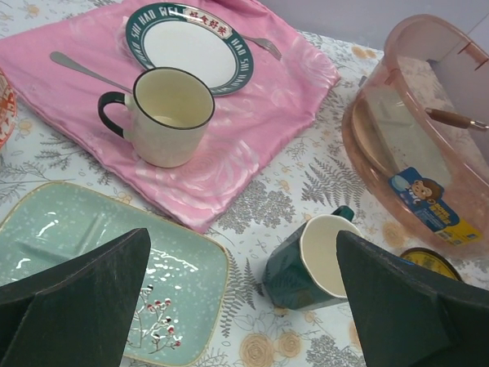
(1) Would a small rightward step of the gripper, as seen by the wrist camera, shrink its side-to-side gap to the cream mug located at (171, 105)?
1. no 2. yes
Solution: 1
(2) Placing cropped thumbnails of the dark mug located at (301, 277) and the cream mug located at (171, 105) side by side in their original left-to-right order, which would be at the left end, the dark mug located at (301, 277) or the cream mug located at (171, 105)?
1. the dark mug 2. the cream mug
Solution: 2
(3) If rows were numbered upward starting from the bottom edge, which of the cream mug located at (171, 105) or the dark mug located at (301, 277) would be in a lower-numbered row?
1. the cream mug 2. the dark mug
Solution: 2
